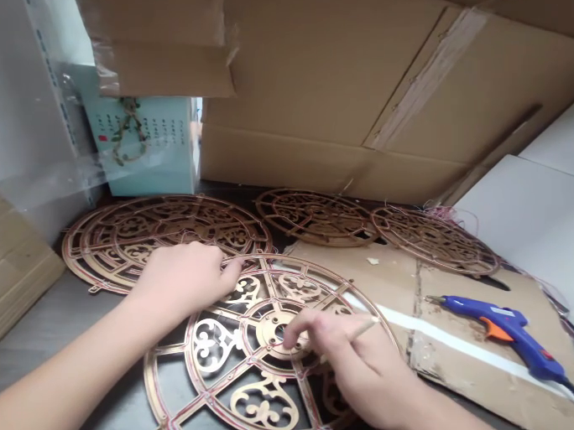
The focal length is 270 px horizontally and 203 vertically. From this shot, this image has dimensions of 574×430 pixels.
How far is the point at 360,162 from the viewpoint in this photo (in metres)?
0.602

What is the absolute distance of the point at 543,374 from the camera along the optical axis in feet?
1.026

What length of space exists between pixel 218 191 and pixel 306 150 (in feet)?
0.715

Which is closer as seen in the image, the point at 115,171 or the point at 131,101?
the point at 131,101

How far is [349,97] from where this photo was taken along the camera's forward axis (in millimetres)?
469

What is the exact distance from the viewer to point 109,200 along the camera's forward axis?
476 millimetres

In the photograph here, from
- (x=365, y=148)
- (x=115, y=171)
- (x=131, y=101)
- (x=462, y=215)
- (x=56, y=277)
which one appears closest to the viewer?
(x=56, y=277)

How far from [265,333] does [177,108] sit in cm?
40.5

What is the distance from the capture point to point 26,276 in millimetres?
245

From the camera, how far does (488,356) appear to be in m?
0.323

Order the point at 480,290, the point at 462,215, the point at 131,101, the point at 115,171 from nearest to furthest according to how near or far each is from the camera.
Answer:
the point at 131,101, the point at 115,171, the point at 480,290, the point at 462,215

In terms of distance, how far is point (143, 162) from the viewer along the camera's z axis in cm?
41.8

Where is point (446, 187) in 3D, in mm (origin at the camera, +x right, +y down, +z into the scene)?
(386, -90, 674)

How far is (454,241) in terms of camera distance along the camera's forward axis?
1.901ft

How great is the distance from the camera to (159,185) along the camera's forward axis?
463 millimetres

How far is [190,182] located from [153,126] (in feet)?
0.444

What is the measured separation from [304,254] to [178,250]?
204mm

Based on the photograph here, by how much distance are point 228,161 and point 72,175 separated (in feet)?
1.050

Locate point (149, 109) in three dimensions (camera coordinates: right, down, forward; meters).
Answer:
(-0.199, -0.203, 0.372)

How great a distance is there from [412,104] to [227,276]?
49.4 centimetres

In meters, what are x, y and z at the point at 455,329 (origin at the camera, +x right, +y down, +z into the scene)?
(0.213, 0.193, 0.355)

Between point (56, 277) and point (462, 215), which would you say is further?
point (462, 215)

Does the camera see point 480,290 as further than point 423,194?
No
